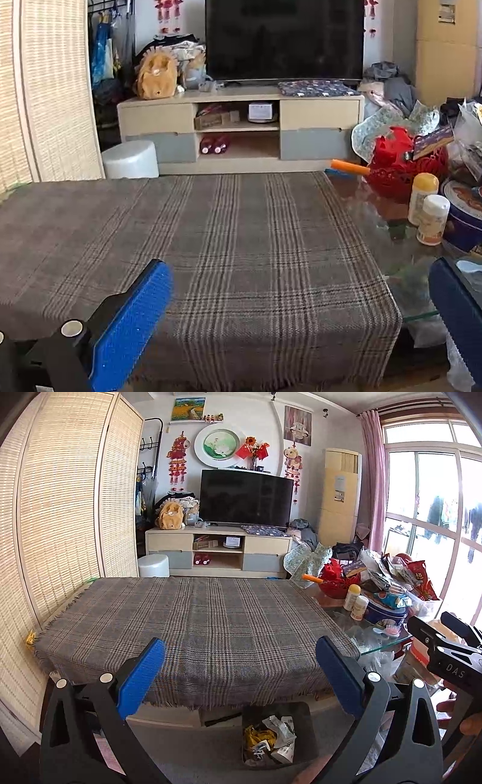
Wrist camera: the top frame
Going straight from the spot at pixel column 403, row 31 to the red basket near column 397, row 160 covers 188 cm.
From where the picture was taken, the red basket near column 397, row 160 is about 63 cm away.
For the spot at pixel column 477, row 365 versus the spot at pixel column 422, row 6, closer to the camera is the spot at pixel column 477, row 365.
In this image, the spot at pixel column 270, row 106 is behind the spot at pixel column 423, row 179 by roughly 124 cm.
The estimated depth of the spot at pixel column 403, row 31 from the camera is 188 cm.
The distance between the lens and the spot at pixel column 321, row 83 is 193 cm.
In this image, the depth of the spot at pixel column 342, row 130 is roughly 174 cm.
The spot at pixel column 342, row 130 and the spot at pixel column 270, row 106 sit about 44 cm from each other.
